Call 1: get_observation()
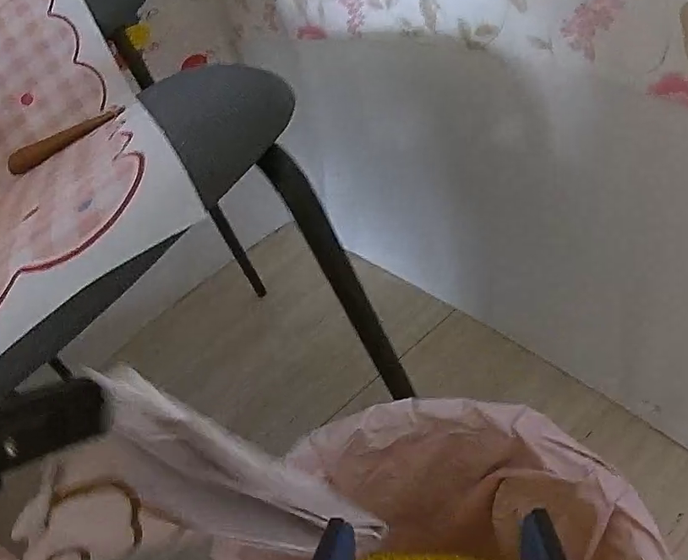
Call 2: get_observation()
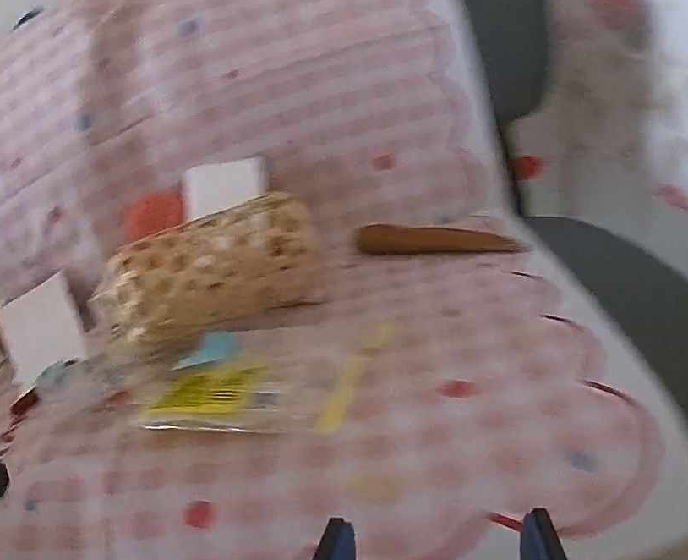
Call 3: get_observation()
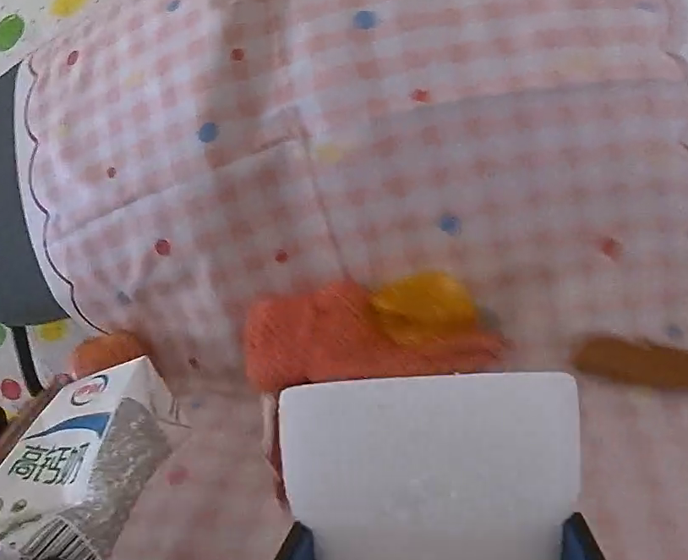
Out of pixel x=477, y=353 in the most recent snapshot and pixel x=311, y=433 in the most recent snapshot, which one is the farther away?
I'd go with pixel x=477, y=353 in the most recent snapshot.

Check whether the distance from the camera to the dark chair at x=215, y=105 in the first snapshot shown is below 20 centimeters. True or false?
false

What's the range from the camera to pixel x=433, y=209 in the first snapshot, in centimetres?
Approximately 68.7 centimeters.

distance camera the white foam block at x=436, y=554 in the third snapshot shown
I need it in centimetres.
Approximately 9.6 centimeters.

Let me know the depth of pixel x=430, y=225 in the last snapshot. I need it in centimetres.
Its depth is about 36.7 centimeters.

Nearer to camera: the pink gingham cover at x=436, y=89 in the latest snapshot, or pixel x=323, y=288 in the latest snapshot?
The pink gingham cover at x=436, y=89 in the latest snapshot is the nearer one.

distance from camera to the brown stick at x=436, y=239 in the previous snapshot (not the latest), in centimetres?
The camera is 44.6 centimeters from the brown stick at x=436, y=239 in the previous snapshot (not the latest).

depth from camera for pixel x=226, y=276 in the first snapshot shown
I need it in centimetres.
Somewhere near 102.2 centimeters.

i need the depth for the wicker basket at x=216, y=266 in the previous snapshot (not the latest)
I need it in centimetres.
Its depth is about 33.1 centimeters.

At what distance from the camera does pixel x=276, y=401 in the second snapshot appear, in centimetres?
25.1 centimeters.

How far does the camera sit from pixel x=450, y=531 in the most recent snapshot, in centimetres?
9.7 centimeters from the camera.

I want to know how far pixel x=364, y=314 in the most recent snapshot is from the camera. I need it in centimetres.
Roughly 37.8 centimeters from the viewpoint.

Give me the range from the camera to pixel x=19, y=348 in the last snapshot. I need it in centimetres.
I'd estimate 50.5 centimeters.

